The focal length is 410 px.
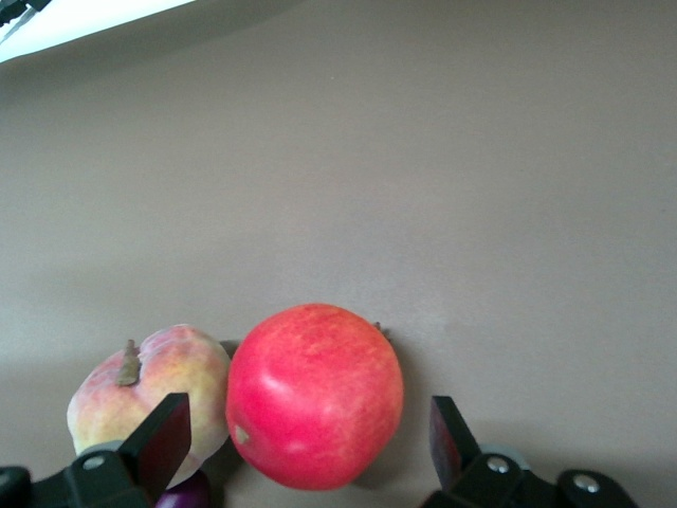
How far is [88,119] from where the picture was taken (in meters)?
0.38

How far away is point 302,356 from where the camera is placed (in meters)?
0.16

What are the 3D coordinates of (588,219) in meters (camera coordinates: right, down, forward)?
(0.129, -0.019, 0.212)

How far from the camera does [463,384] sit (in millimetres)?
207

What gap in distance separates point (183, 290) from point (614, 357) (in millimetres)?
257

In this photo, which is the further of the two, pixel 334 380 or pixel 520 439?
pixel 520 439

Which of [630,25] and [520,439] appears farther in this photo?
[630,25]

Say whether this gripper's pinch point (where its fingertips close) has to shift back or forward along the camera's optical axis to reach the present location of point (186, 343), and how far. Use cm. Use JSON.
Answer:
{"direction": "forward", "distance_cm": 3.7}

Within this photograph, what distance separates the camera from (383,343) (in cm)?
17.6

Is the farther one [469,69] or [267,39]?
[267,39]

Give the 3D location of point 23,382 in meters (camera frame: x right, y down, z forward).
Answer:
(-0.241, 0.097, 0.308)

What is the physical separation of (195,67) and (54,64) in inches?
7.87

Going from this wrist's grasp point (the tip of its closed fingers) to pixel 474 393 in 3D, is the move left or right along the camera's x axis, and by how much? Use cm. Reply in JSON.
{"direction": "right", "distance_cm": 7.8}

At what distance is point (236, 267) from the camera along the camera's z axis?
27.6 cm

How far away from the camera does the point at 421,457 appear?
0.668 ft

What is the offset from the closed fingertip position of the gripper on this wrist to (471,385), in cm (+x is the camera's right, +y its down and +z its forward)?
(7.7, 0.6, 4.2)

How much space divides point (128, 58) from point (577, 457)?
1.533 feet

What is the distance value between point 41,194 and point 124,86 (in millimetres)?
125

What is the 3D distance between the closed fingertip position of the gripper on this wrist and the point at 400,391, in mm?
38

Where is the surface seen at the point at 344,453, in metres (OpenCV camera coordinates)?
(0.001, 0.073, 0.150)

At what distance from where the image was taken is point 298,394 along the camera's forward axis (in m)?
0.15

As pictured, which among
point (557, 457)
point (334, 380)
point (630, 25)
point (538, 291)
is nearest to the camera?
point (334, 380)

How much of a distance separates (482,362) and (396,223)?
0.09 meters

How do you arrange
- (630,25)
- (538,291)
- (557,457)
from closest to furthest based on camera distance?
(557,457), (538,291), (630,25)

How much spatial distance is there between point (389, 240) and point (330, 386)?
4.52 inches

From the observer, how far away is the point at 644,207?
20.4cm

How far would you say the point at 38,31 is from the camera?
0.47m
